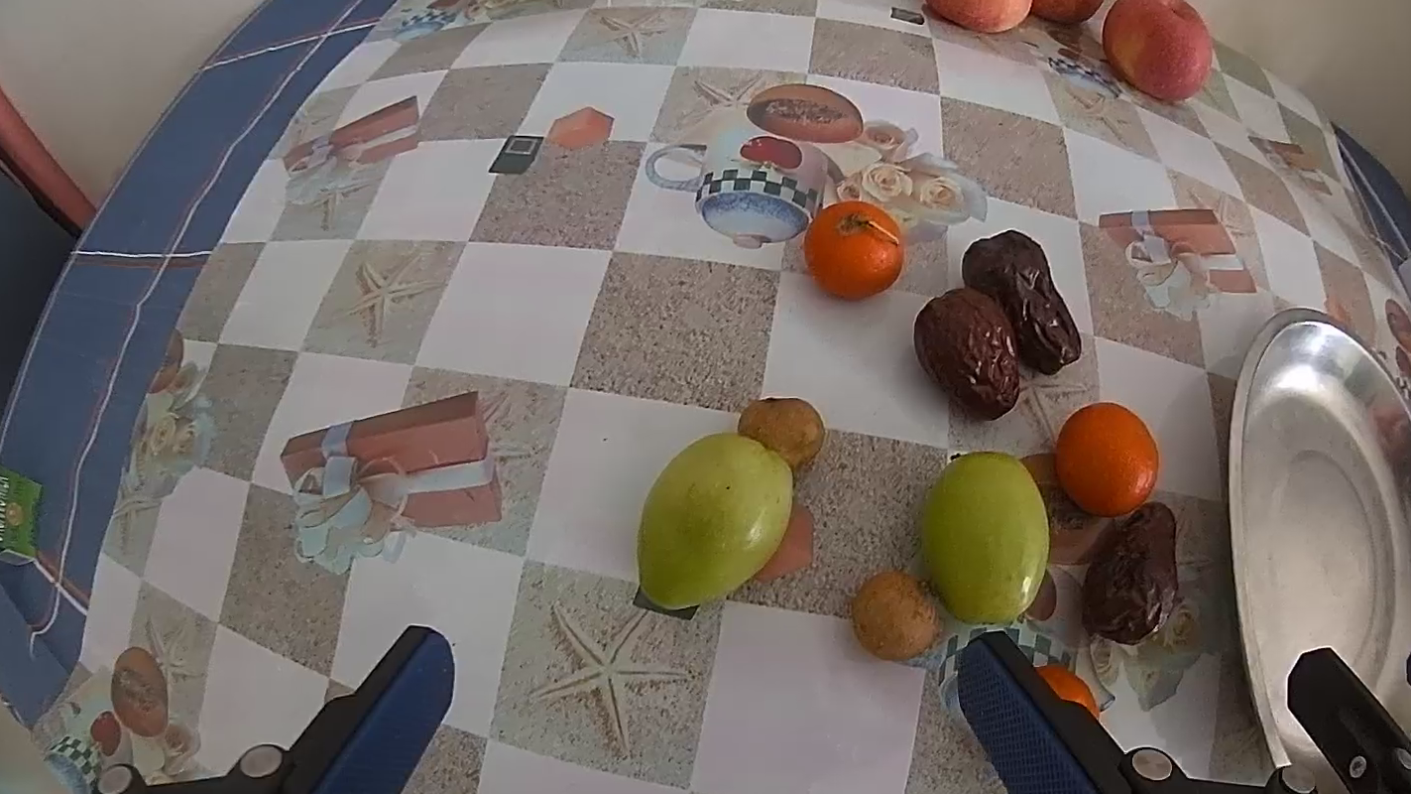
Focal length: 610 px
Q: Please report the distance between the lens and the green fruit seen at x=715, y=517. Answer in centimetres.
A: ~15.8 cm.
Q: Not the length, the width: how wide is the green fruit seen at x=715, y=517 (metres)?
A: ~0.037 m.
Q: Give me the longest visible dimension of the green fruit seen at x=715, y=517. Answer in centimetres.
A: ~5.3 cm.
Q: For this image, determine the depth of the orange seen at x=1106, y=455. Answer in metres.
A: ~0.165 m.
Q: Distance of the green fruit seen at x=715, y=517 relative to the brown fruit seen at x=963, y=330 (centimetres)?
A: ~10.0 cm.
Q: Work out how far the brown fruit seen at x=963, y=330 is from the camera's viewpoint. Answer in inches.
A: ~7.1 in.
